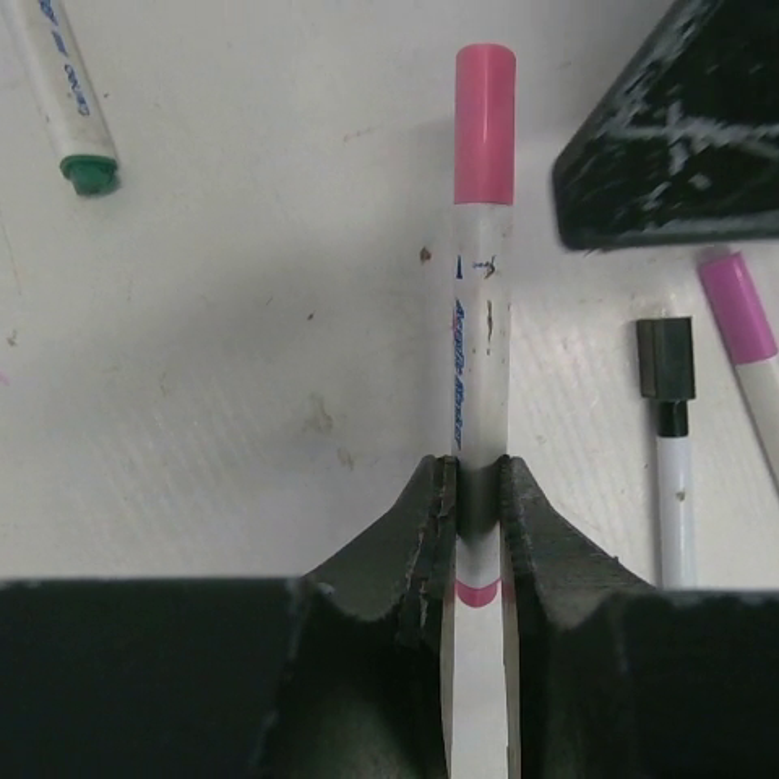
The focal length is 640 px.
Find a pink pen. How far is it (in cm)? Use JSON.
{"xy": [477, 333], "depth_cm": 13.4}
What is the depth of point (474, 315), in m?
0.133
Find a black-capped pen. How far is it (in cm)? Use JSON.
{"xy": [667, 422], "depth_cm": 17.6}
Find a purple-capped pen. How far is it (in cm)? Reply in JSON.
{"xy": [773, 414], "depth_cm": 18.2}
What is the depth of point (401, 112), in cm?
17.1
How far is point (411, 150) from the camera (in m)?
0.172
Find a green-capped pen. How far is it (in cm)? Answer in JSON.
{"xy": [67, 98], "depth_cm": 15.3}
